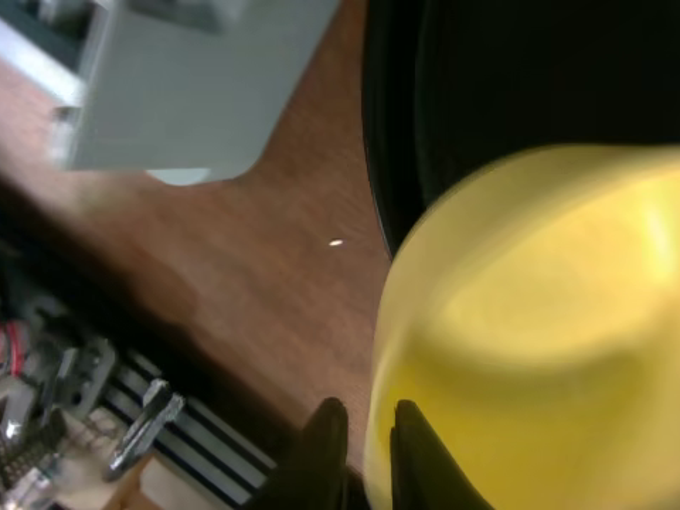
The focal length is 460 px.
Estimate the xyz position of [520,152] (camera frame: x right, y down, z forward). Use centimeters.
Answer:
(7.1, -4.0, 17.5)

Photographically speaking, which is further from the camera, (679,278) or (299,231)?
(299,231)

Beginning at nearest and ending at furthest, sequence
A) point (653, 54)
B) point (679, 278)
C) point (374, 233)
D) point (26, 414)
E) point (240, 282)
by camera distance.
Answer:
1. point (679, 278)
2. point (653, 54)
3. point (374, 233)
4. point (240, 282)
5. point (26, 414)

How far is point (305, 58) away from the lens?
0.608 feet

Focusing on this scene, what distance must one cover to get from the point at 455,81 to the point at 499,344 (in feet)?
0.342

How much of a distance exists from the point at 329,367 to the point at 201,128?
13.5 cm

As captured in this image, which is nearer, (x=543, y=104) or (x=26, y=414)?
(x=543, y=104)

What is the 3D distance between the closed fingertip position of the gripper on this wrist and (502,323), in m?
0.053

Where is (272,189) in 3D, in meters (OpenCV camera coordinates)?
(-0.031, -0.031, 0.218)

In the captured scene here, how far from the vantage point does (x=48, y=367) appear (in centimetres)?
25.3

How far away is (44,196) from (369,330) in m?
0.197

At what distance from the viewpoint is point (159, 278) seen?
25.7 centimetres

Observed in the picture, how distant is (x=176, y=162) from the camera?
0.163 meters

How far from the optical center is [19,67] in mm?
203

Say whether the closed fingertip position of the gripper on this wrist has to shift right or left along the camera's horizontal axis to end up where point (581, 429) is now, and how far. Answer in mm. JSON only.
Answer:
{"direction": "right", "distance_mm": 64}

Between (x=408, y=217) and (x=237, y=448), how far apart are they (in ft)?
0.530

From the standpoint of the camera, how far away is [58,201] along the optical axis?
0.865 feet

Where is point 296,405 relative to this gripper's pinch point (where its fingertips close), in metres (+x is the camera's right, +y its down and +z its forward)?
(-0.028, 0.048, 0.158)

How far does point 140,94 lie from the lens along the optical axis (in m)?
0.128

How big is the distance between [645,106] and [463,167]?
0.067 meters

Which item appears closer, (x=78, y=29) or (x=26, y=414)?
(x=78, y=29)

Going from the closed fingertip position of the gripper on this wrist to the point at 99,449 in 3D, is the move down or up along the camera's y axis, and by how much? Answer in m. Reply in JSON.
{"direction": "down", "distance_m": 0.081}

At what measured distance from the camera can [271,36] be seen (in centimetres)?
15.8

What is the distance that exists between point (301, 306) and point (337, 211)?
0.054m

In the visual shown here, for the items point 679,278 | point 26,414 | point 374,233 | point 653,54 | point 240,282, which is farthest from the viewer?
point 26,414

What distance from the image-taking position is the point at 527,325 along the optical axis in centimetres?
12.8

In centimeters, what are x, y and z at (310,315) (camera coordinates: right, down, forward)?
(-1.4, 3.0, 23.3)
